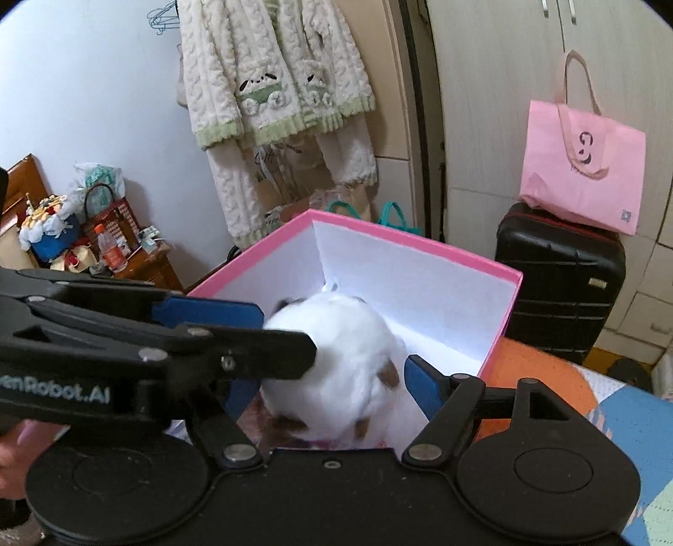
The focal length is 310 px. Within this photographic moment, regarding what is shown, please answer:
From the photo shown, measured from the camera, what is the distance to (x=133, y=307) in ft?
0.43

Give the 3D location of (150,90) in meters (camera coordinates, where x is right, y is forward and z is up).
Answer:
(-0.758, 0.942, 0.848)

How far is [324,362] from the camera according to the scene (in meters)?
0.13

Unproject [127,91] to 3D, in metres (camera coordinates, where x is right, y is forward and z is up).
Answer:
(-0.832, 0.874, 0.824)

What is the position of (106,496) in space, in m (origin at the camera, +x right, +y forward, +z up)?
(-0.039, 0.034, -0.035)

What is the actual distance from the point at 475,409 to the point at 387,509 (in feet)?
0.15

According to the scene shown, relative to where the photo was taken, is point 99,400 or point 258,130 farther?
point 258,130

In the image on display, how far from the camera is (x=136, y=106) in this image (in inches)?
36.91

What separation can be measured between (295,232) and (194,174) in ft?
4.04

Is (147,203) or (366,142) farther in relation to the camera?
(147,203)

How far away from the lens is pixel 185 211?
1.30 meters

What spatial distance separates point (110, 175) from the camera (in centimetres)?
90.5

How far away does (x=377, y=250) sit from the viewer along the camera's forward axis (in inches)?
10.76

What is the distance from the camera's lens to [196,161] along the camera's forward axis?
4.078 ft

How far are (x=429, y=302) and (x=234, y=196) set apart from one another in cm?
74.6

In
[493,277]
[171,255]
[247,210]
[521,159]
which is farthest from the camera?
[171,255]

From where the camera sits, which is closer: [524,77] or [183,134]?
[524,77]

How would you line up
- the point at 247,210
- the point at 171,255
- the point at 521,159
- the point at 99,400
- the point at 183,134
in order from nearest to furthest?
the point at 99,400 → the point at 521,159 → the point at 247,210 → the point at 183,134 → the point at 171,255

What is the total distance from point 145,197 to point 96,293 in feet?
4.29

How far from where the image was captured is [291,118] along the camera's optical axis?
2.457 ft

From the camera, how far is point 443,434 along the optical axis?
0.199 ft

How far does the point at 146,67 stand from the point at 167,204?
65.0 cm

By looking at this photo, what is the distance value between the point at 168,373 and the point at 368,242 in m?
0.23
